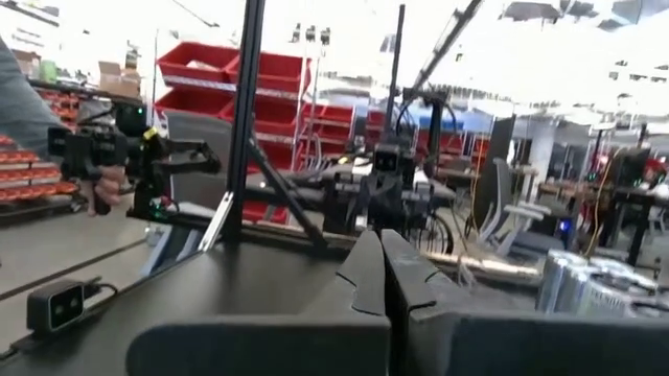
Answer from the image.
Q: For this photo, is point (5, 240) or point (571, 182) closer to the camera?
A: Point (5, 240).
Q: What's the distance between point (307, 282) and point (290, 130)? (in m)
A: 2.04 metres.
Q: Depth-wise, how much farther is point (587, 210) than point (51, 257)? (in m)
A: 2.07 metres.
